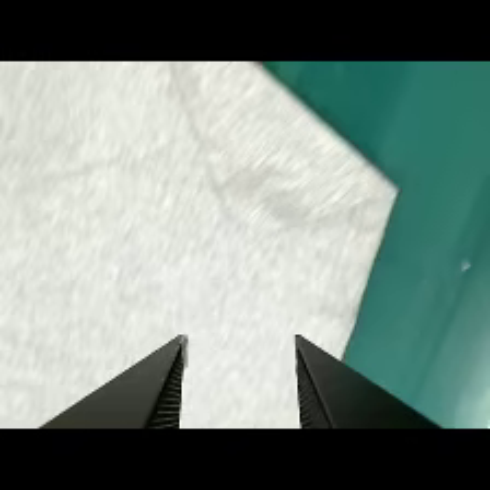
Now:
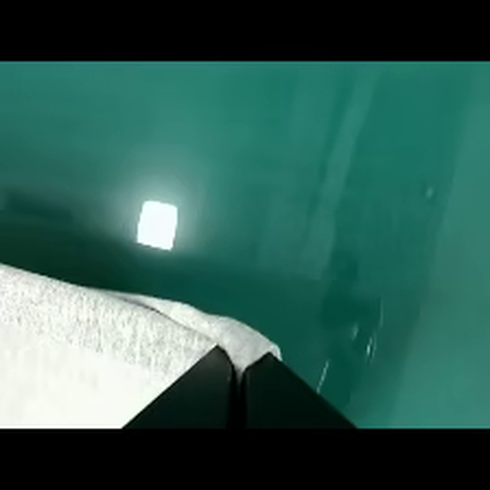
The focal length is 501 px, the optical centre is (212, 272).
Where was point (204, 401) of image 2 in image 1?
on the gripper
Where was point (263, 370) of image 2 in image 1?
on the gripper
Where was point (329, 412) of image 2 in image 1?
on the gripper
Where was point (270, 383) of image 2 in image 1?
on the gripper
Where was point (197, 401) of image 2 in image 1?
on the gripper
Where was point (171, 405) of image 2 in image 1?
on the gripper
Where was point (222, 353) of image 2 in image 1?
on the gripper
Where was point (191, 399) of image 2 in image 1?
on the gripper
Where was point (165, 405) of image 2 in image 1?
on the gripper
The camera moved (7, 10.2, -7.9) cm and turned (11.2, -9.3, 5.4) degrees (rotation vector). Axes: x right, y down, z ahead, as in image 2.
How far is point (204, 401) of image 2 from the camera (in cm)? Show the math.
Match in image 1: it moves with the camera, so can't triangulate
Depth by eye ≈ 11.7 cm
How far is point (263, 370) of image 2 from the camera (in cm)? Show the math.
Match in image 1: it moves with the camera, so can't triangulate
Depth by eye ≈ 13.5 cm
